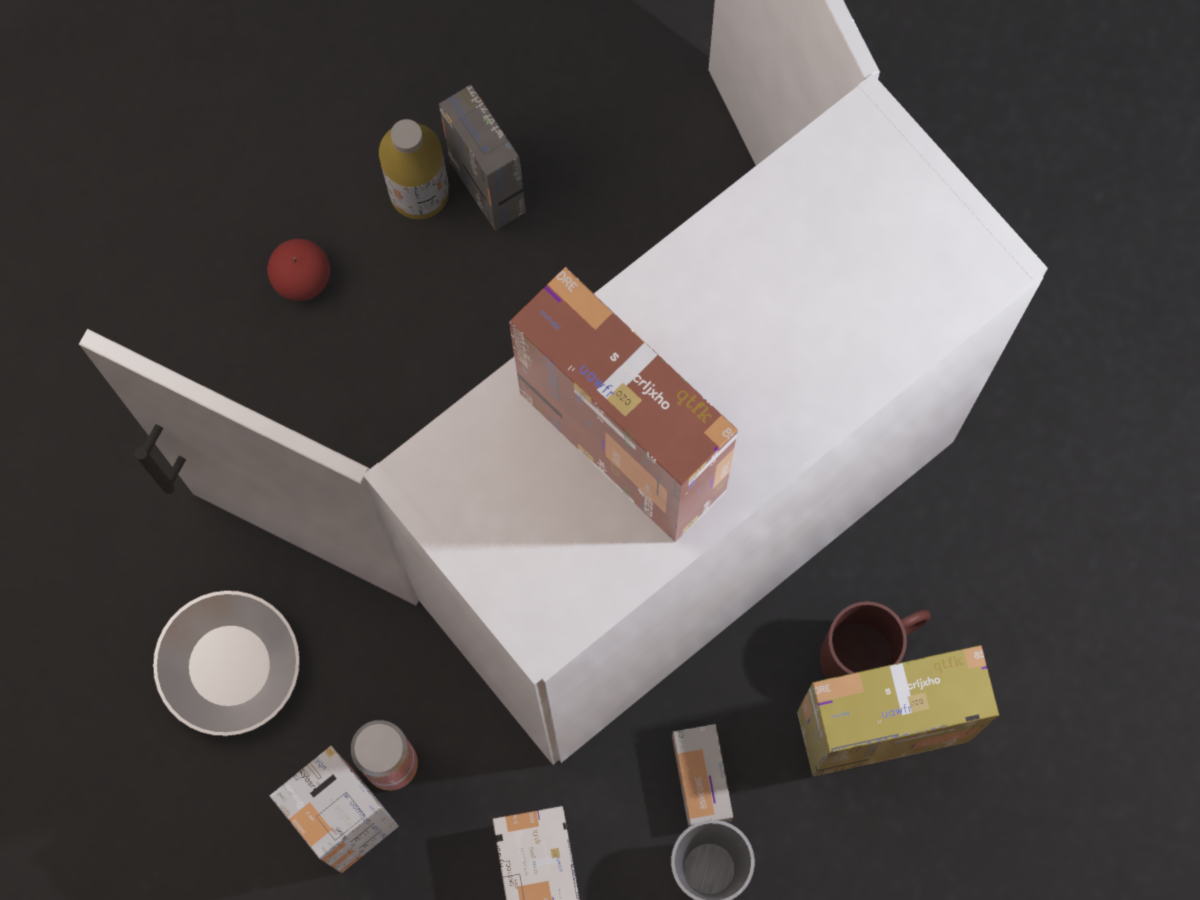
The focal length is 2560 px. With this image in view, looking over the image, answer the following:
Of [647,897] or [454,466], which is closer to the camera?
[454,466]

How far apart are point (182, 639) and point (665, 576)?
72.6 centimetres

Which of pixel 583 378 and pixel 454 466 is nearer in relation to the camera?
pixel 583 378

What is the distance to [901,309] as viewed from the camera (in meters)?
2.035

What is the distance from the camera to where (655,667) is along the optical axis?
2406 mm

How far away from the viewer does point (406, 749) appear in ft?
7.849

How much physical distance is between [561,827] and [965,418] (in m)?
0.556

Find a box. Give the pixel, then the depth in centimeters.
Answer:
(334, 810), 231.6 centimeters

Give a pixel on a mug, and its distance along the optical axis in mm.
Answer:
(866, 639), 2541 mm

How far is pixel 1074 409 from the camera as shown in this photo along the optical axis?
2.597 metres

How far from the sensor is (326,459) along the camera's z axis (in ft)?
6.596

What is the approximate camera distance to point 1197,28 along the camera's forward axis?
2.691 metres

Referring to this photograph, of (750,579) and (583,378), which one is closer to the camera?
(583,378)

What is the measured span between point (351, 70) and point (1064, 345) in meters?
0.794

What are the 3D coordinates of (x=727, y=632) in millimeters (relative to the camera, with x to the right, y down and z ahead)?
(127, 182, 2548)

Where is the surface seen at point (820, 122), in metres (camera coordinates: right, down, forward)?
(0.178, -0.265, 2.072)

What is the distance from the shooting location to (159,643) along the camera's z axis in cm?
252.5

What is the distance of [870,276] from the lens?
204.2 centimetres

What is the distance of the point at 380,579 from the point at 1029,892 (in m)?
0.701
